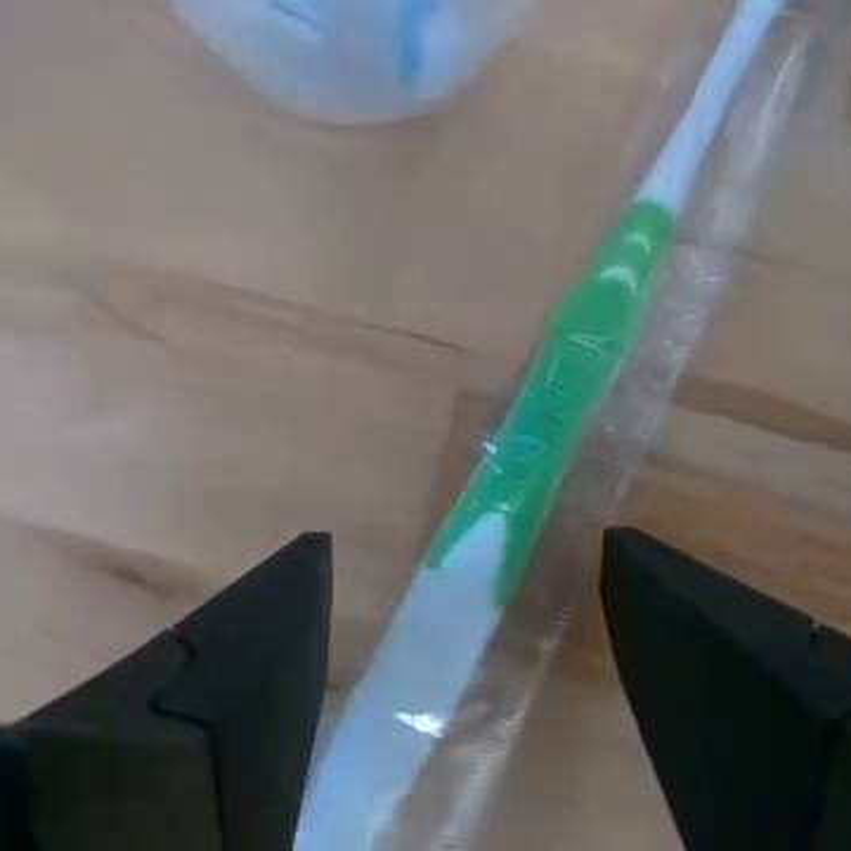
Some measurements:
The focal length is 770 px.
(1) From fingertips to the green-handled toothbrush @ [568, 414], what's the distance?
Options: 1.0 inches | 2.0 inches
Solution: 1.0 inches
